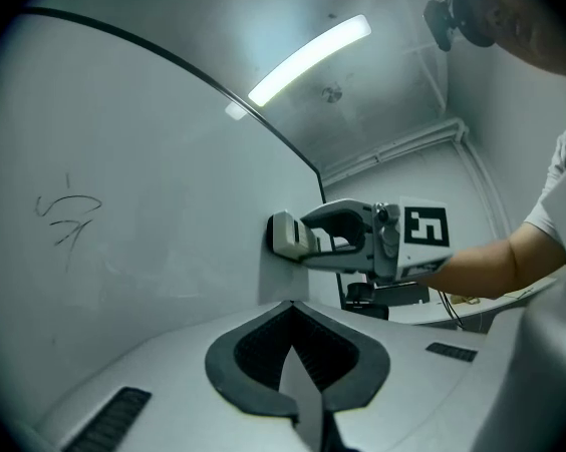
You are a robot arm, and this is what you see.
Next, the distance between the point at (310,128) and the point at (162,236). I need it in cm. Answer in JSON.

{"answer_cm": 203}

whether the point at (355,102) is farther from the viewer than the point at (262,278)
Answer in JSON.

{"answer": true}

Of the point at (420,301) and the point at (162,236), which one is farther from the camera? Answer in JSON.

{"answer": "point at (420,301)"}

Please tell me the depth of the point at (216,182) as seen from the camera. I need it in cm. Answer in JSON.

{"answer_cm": 16}

